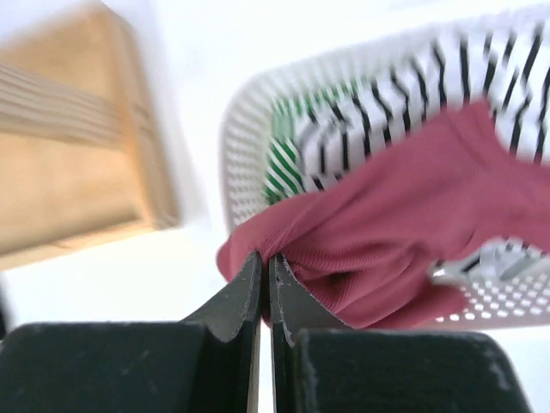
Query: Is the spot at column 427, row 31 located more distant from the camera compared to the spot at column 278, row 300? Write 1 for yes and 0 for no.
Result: 1
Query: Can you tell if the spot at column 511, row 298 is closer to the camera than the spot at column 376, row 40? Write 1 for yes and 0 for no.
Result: 0
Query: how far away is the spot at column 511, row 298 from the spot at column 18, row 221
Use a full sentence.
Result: Measured point to point, the spot at column 18, row 221 and the spot at column 511, row 298 are 550 millimetres apart.
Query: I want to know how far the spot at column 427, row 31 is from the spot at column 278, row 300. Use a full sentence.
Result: The direct distance between the spot at column 427, row 31 and the spot at column 278, row 300 works out to 241 millimetres.
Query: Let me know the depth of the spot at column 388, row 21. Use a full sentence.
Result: The distance from the camera to the spot at column 388, row 21 is 246 millimetres.
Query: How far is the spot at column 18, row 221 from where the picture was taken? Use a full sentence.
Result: The distance between the camera and the spot at column 18, row 221 comes out to 423 millimetres.
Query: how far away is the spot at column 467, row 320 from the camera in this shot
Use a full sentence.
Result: The spot at column 467, row 320 sits 269 millimetres from the camera.
